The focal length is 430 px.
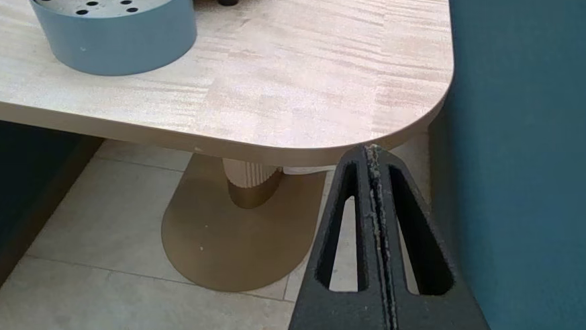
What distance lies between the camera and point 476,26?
0.928 meters

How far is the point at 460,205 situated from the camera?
61.6 cm

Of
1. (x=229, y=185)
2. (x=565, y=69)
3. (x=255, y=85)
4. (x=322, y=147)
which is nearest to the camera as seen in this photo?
(x=322, y=147)

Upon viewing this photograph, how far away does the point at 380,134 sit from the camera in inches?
11.77

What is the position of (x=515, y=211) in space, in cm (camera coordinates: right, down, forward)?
(31.6, 6.6, 58.6)

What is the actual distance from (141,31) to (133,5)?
19 mm

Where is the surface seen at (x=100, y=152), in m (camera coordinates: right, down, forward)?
(-0.499, -0.032, 1.174)

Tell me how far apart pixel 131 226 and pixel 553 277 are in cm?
85.9

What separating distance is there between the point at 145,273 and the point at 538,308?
75.3 centimetres

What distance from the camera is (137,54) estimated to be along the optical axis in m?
0.337

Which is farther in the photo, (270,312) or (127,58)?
(270,312)

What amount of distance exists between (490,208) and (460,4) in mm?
608

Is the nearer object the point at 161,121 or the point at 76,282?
the point at 161,121

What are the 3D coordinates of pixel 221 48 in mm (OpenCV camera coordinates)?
(-59, -99, 376)

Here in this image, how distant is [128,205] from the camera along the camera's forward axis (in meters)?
1.055

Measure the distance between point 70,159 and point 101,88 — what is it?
0.809 m

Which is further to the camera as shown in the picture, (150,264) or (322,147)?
(150,264)

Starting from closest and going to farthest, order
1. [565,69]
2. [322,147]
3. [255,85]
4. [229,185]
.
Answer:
[322,147]
[255,85]
[565,69]
[229,185]

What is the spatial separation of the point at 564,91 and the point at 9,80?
0.844 m

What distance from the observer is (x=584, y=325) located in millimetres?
479

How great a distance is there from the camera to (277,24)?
1.317 ft

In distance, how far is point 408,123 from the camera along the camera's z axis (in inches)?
12.04

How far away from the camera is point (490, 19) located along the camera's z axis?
942mm
